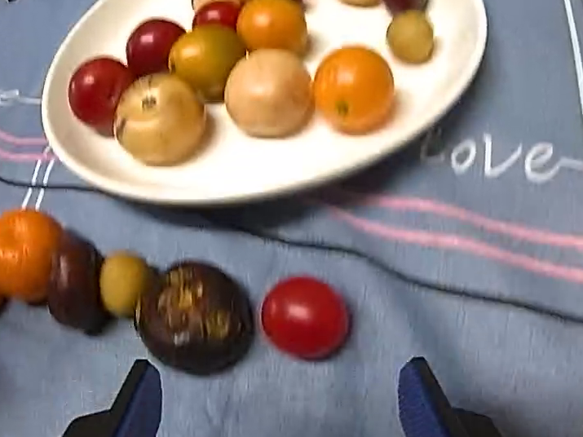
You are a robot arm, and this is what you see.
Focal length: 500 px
To touch the small green fruit at x=123, y=280 and then the red tomato at x=304, y=318, should the gripper travel to the right or left?

right

Going left to right through the image, is the red tomato at x=304, y=318 the first of the small green fruit at x=123, y=280 and the red tomato at x=304, y=318 you would count?

no

